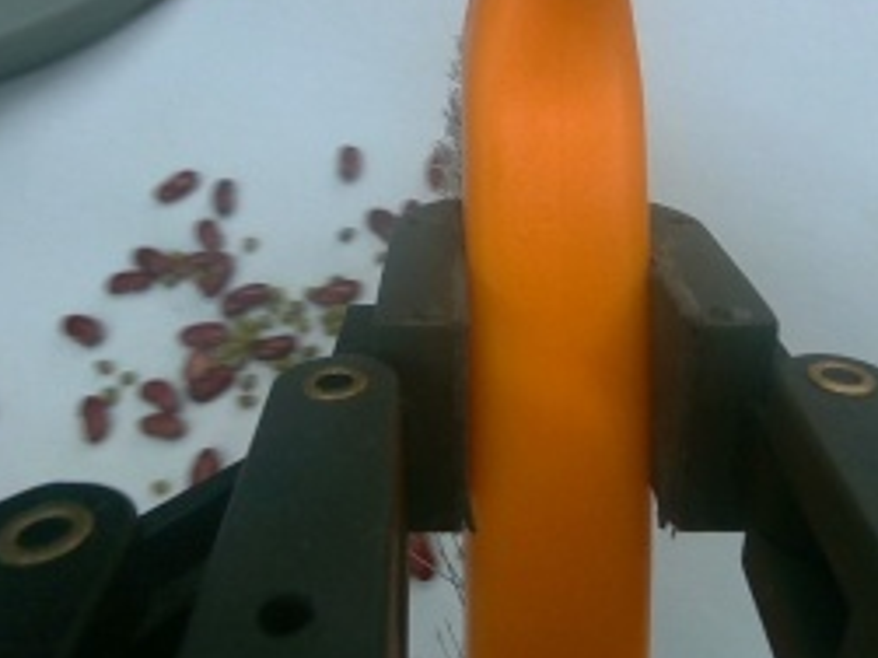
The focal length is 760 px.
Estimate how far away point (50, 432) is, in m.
0.235
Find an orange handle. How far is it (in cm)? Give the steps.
Location: (554, 134)
Edge pixels: (471, 273), (646, 272)
Span in pixels = sqrt((646 - 471)^2 + (273 - 272)^2) = 175 px
Actual span: about 1.8 cm
Distance from the camera = focal length * actual span / span in pixels = 760 * 1.8 / 175 = 7.8 cm
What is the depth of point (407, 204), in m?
0.269
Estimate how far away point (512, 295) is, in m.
0.074
